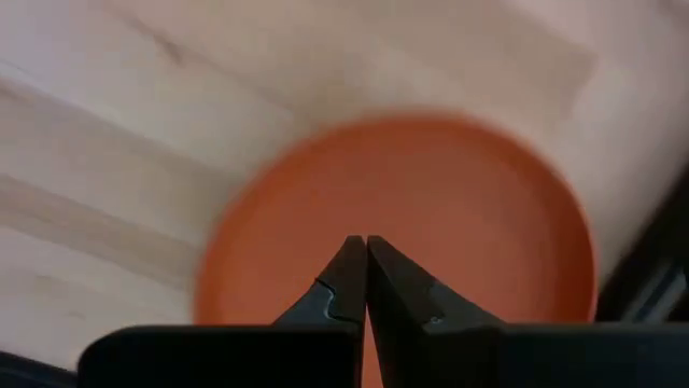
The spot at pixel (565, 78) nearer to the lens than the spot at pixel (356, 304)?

No.

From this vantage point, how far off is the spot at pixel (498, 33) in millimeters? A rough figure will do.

I'd estimate 169 millimetres.

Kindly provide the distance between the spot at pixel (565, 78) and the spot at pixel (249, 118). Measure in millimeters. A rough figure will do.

The distance is about 160 millimetres.

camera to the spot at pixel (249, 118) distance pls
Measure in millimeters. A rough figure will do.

Maybe 168 millimetres.

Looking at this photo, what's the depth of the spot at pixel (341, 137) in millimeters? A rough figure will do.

The depth is 165 millimetres.

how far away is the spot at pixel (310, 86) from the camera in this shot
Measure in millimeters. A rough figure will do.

Maybe 168 millimetres.

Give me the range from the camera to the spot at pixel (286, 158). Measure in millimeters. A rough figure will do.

The spot at pixel (286, 158) sits about 168 millimetres away.

